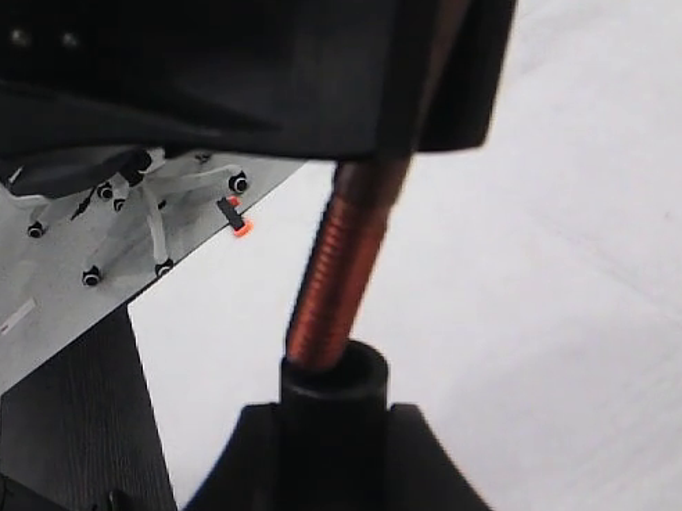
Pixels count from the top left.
* **the black cylindrical sleeve at pixel x=331, y=413 distance from lens:** 100 mm
* **the spot at x=532, y=429 distance from lens:** 348 mm
* **the spot at x=555, y=349 distance from lens:** 370 mm
* **the spot at x=628, y=20 distance from lens:** 517 mm
* **the spot at x=247, y=82 distance from lens:** 79 mm
